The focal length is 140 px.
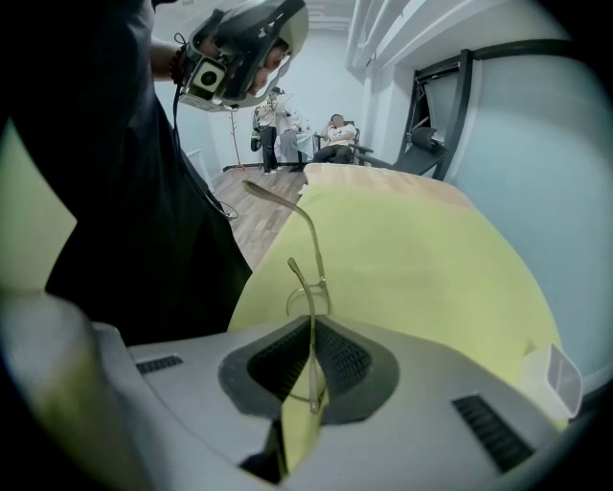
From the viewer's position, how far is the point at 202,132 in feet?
6.387

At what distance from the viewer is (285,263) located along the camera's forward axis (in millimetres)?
218

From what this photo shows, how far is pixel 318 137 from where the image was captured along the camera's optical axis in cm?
200.9

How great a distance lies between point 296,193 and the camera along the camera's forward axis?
1862 millimetres

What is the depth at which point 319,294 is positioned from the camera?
183 millimetres

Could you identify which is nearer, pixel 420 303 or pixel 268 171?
pixel 420 303

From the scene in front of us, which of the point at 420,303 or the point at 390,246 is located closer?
the point at 420,303

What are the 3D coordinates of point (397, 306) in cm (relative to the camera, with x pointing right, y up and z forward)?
(11.5, -8.4, 16.8)

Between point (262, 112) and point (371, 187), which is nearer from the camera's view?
point (371, 187)

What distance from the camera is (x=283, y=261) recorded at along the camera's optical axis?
22.1cm

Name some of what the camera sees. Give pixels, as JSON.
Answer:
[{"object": "glasses", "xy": [306, 288]}]

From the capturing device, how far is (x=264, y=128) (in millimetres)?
1992

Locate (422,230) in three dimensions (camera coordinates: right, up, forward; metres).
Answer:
(0.256, 0.030, 0.282)

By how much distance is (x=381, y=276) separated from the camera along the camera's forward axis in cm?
20.2

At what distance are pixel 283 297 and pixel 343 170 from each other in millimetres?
542

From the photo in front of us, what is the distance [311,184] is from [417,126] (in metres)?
2.017

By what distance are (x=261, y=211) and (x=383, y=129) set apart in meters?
1.879

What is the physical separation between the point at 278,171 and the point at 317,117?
1.192 metres
